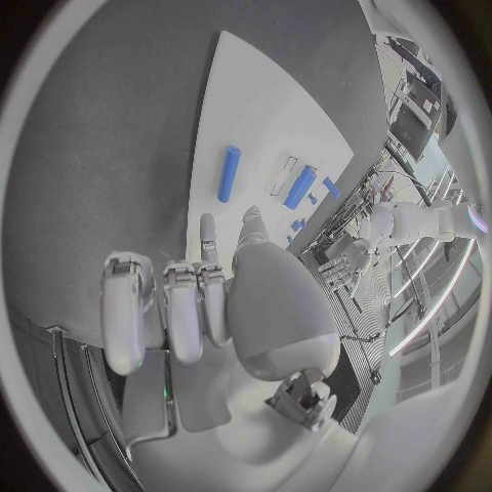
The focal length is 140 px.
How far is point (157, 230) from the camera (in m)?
0.16
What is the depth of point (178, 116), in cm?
8.7
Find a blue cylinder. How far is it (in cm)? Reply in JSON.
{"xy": [233, 154], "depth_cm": 11.9}
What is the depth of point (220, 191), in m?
0.15
